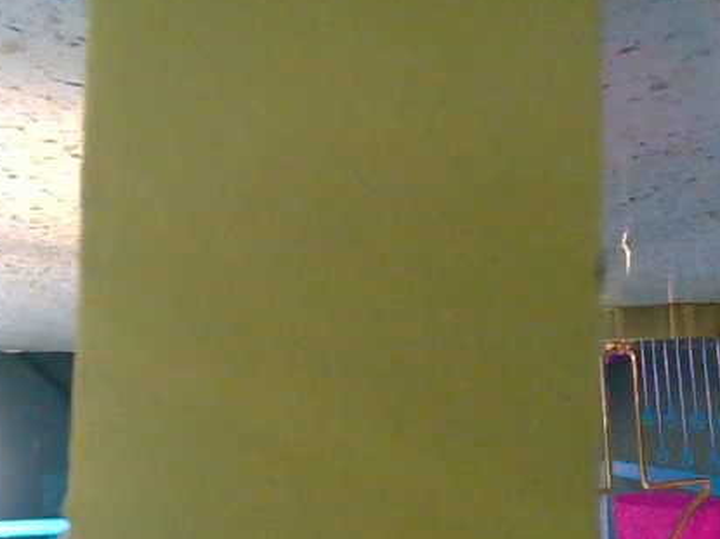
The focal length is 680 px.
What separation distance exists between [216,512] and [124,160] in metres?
0.027

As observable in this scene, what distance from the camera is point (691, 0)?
8.6cm

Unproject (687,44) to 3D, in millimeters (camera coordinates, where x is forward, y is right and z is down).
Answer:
(96, 44, -30)

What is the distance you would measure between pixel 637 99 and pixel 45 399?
810 mm

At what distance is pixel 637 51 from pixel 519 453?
2.74 inches

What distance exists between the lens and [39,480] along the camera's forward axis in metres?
0.766

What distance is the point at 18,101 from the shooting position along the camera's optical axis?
0.336 feet

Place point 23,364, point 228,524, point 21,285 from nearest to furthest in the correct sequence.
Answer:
point 228,524
point 21,285
point 23,364

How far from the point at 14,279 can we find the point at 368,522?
0.255m

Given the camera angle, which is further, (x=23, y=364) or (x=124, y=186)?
(x=23, y=364)

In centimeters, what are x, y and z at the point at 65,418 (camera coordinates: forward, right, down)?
(78.1, -35.7, 18.0)

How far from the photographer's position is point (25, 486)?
76.3cm

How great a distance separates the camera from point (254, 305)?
0.049 meters

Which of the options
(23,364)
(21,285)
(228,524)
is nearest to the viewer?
(228,524)

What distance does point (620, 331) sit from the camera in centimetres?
40.9

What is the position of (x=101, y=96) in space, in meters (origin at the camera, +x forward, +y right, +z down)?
(0.050, -0.019, -0.013)

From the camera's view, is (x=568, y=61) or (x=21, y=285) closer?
(x=568, y=61)

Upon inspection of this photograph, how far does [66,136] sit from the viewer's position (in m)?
0.117

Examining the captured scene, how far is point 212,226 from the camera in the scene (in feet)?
0.161

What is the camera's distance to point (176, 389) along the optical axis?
0.048 meters

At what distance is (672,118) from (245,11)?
95mm

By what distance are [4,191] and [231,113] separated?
0.119 metres

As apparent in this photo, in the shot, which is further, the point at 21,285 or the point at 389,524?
the point at 21,285
